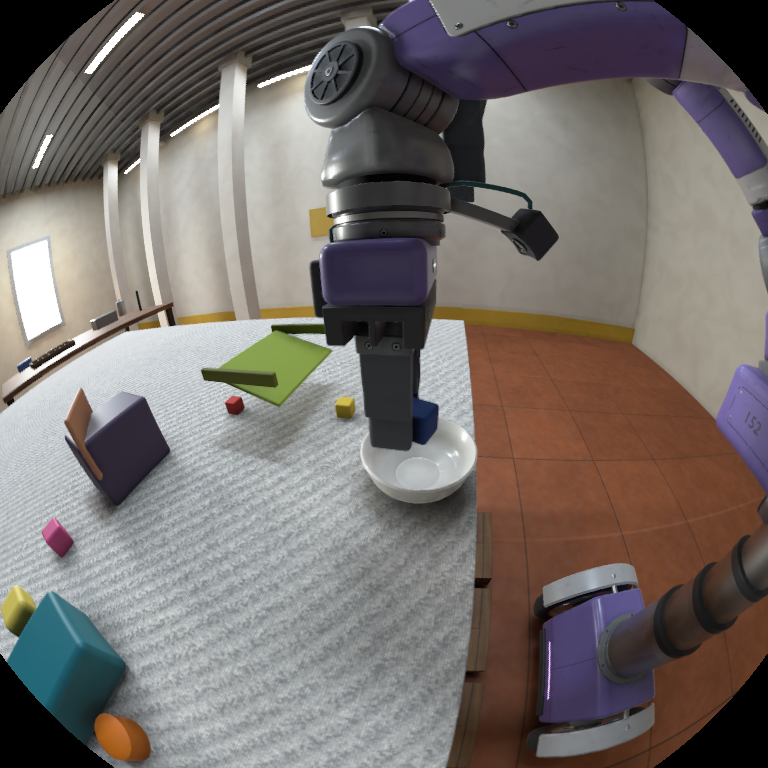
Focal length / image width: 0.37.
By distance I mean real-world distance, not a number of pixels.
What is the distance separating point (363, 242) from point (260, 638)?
0.28 metres

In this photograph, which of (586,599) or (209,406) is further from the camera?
(586,599)

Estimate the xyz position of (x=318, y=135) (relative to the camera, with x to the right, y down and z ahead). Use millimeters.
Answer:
(-860, -3263, 2629)

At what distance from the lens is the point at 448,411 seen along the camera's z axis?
1.357 feet

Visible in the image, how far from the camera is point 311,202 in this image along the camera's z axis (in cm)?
313.7

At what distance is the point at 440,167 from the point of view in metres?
0.11

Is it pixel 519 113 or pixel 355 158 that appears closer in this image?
pixel 355 158

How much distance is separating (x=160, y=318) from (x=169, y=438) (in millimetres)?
4795

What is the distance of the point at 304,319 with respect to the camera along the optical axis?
0.92m

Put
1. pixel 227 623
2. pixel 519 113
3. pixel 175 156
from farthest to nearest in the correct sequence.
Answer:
pixel 175 156
pixel 519 113
pixel 227 623

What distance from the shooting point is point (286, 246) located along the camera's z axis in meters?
3.51

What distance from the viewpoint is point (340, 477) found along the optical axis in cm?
30.8

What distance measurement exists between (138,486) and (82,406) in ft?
0.45

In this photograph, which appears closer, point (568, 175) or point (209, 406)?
point (209, 406)

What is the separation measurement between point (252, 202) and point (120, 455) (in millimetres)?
4378

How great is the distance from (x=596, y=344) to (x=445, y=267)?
86.23 inches

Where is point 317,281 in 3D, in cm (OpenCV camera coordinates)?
(-3.9, -5.9, 15.4)

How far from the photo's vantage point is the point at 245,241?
2858mm

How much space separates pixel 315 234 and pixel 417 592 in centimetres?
393.5

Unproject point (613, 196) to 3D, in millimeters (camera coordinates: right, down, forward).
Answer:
(2891, -2362, 2150)

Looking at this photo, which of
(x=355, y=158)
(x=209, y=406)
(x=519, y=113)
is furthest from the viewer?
(x=519, y=113)

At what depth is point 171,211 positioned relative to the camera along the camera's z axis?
347.9 cm

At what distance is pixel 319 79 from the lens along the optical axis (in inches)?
3.31
